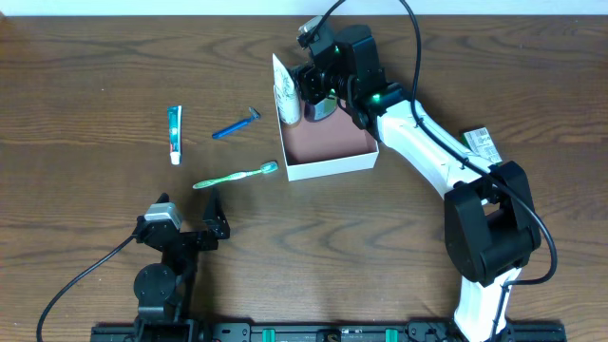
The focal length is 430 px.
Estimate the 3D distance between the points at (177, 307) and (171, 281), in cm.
6.8
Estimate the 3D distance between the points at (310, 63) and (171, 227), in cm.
36.5
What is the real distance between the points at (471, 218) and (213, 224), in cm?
40.3
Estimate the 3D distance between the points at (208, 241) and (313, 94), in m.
0.31
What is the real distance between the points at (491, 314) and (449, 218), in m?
0.20
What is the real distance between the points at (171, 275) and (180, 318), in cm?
8.3
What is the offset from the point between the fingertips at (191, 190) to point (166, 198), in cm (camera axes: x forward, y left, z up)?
0.7, 4.6, -1.4
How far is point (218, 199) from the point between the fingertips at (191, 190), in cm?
5.4
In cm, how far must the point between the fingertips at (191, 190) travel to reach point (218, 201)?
5.7
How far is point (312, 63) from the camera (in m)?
0.76
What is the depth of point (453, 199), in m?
0.48
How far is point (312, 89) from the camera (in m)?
0.76
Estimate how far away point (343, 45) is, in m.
0.65
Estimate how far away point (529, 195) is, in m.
0.49
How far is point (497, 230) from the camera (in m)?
0.51
